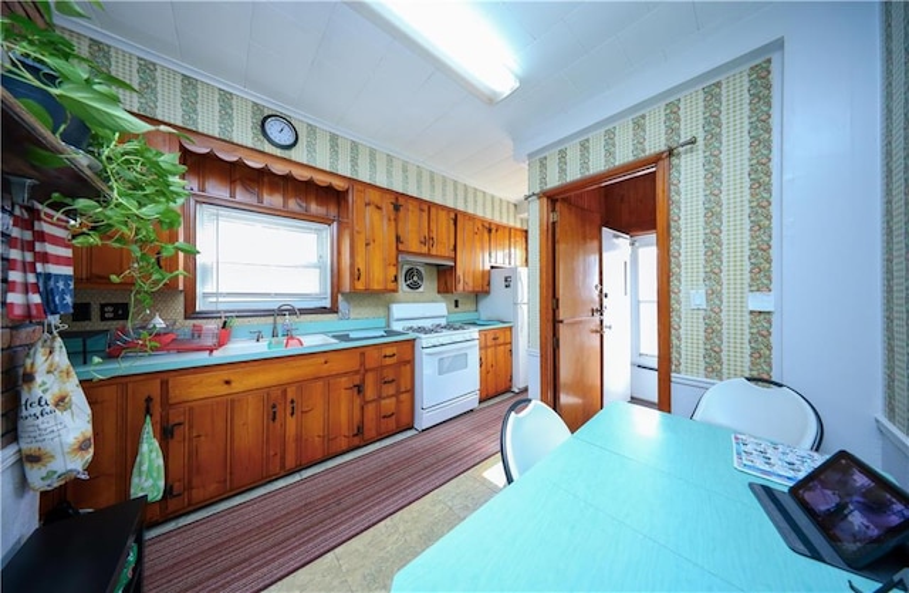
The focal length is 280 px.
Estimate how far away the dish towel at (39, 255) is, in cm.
89.3
